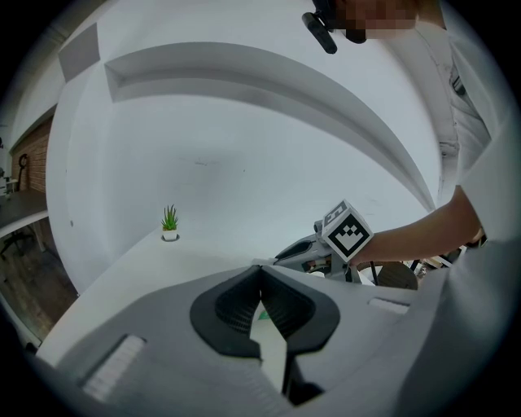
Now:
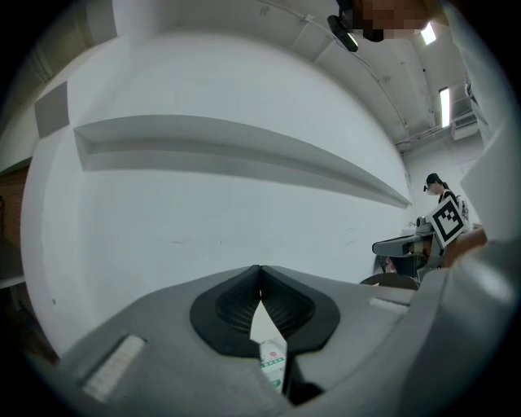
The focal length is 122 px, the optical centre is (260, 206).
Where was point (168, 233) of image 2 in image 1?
[194, 154]
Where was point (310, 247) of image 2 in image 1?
[331, 202]
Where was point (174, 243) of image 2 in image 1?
[199, 164]
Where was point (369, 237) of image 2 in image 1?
[389, 219]
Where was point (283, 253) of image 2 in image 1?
[303, 198]
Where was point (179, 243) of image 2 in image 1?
[203, 165]
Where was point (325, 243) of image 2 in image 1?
hidden
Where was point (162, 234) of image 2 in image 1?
[188, 155]
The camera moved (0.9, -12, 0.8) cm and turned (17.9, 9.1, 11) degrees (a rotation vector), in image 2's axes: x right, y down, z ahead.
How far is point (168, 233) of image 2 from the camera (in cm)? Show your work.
In image 1: (194, 154)
Lens distortion: too large to triangulate
Depth ≈ 41.4 cm
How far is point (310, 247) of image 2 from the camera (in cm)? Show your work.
In image 1: (331, 202)
Lens distortion: too large to triangulate
Depth ≈ 64.8 cm
